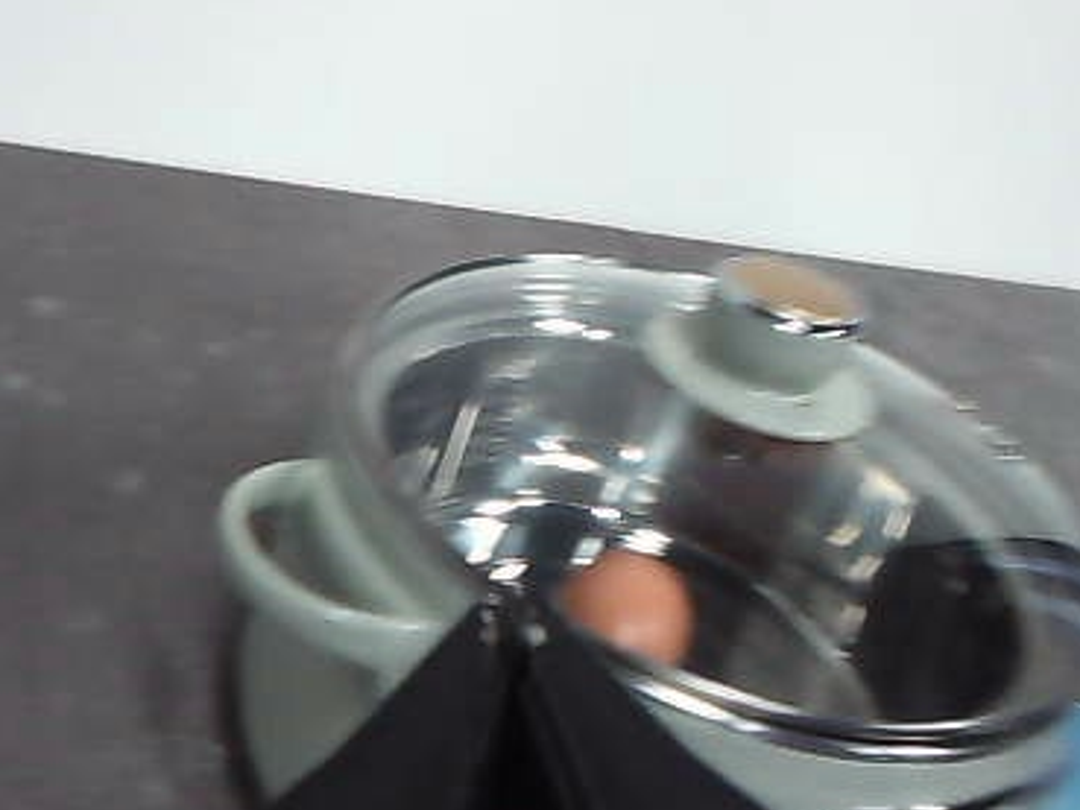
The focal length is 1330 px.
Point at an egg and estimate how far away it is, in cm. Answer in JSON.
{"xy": [630, 609], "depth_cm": 40.7}
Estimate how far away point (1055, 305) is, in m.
1.116
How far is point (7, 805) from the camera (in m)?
0.382
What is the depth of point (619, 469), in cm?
50.1
